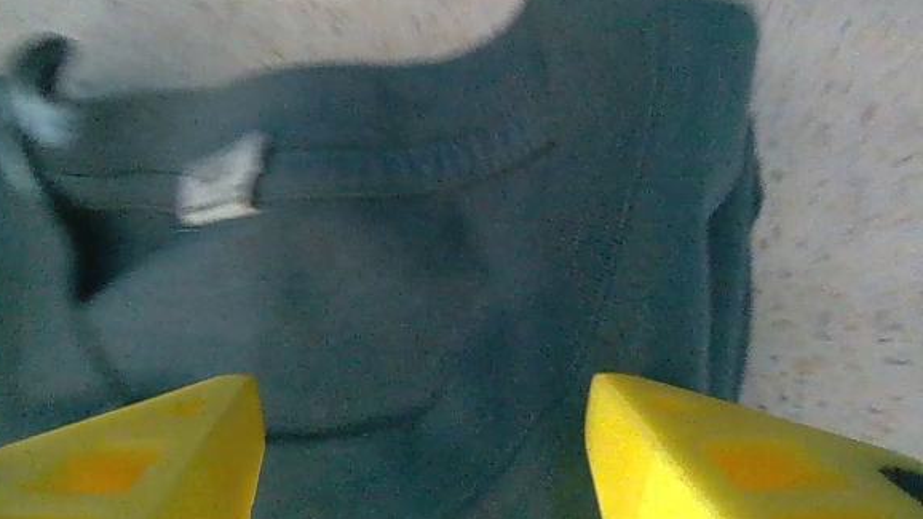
Is the gripper lined up with the small white collar tag to within 0.02 metres? True or false? Answer: false
What distance separates the small white collar tag from the camera (m)? Answer: 0.142 metres from the camera.
